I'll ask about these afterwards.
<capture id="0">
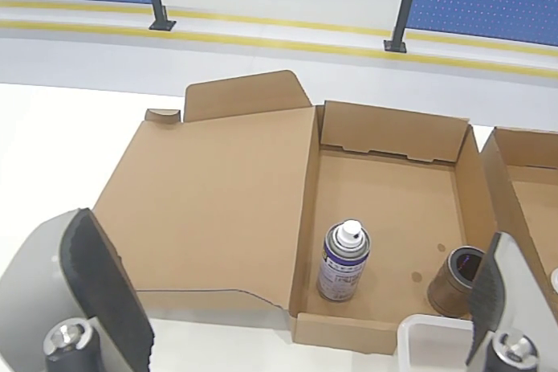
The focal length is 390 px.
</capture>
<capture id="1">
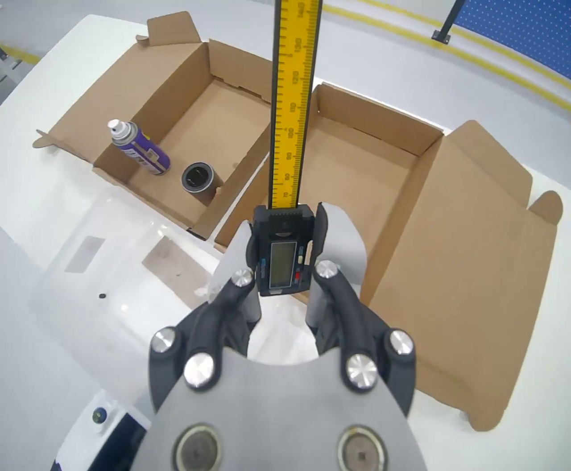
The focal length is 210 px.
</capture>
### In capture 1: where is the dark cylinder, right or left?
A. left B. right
A

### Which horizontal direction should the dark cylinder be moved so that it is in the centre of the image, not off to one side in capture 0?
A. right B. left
B

